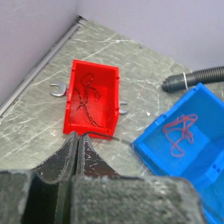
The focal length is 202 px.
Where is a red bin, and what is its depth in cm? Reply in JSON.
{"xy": [71, 126], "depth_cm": 46.7}
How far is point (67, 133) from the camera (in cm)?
49.9
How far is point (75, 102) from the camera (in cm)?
54.0
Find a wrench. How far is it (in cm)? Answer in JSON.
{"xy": [62, 89], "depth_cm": 55.8}
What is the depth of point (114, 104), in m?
0.485
